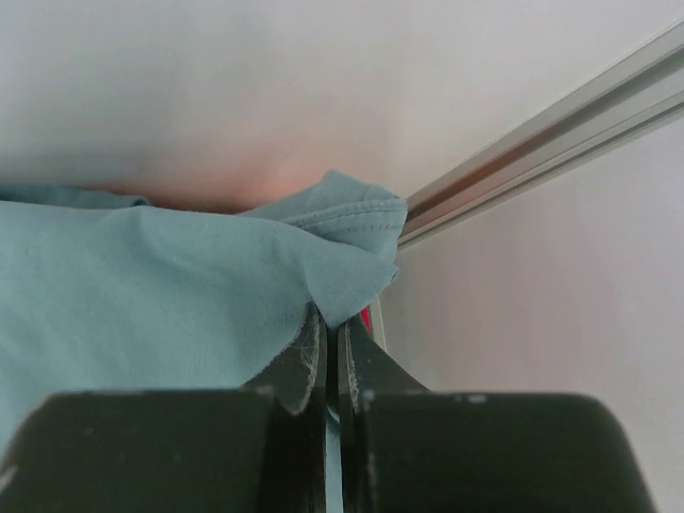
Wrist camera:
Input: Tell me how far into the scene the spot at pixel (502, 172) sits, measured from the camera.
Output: Around 27.1 centimetres
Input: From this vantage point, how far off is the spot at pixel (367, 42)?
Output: Around 16.7 centimetres
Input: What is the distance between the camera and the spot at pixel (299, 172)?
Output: Around 27.8 centimetres
